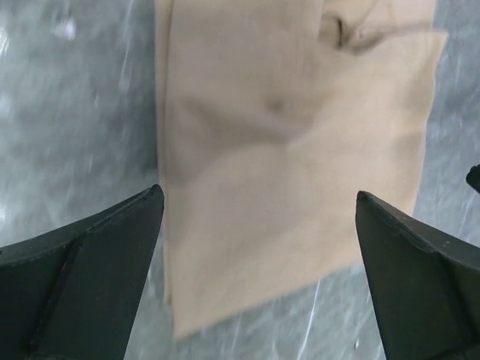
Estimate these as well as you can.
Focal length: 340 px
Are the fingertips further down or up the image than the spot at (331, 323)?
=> Up.
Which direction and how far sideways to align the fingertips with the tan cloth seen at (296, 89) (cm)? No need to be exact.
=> 2 cm to the right.
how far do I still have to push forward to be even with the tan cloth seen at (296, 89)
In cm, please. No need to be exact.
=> 11 cm.
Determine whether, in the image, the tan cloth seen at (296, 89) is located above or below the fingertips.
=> Above.
